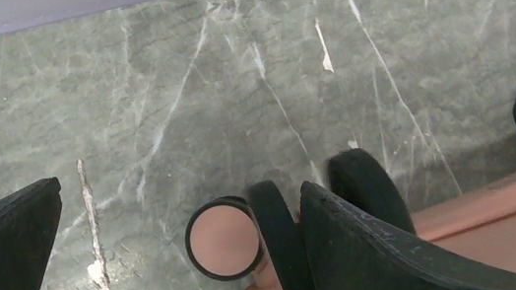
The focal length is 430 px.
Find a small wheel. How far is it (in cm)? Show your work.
Pixel: (363, 185)
Endpoints: (329, 159), (407, 207)
Size in the image = √((407 - 329)² + (207 - 159)²) = 92 px
True size ≈ 3.1 cm
Distance from the camera = focal length · true size / size in the image = 430 · 3.1 / 92 = 14.5 cm
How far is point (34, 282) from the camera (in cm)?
12.7
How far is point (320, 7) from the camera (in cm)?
37.0
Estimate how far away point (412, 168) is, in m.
0.353
